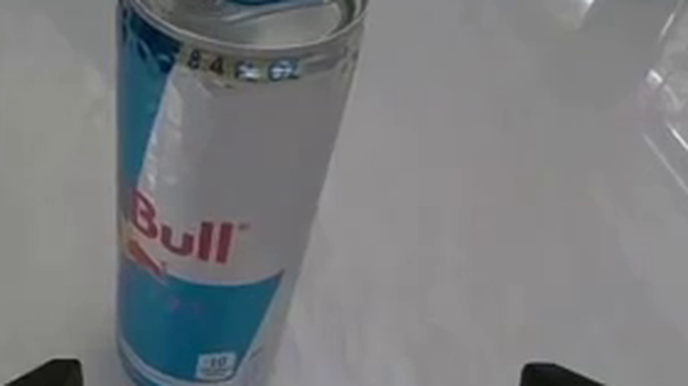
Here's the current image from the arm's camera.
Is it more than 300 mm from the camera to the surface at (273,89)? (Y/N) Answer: N
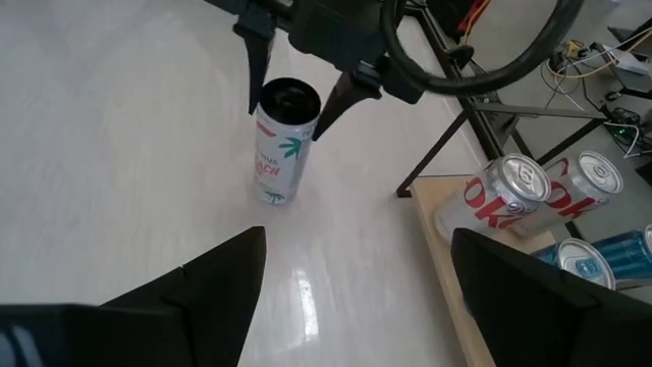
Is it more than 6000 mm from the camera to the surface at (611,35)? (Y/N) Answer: N
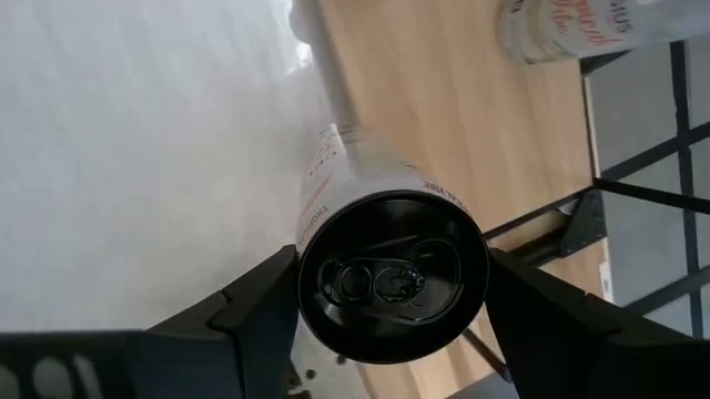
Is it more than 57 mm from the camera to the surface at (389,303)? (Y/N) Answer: Y
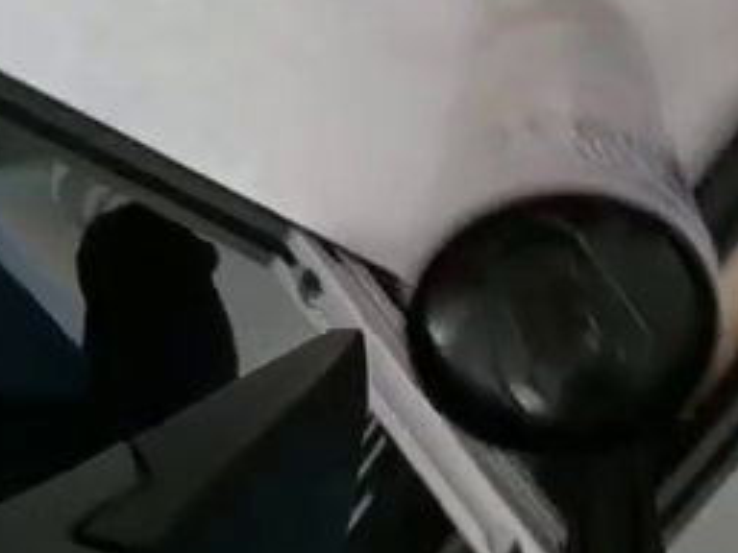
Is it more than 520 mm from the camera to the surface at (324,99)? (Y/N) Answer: N
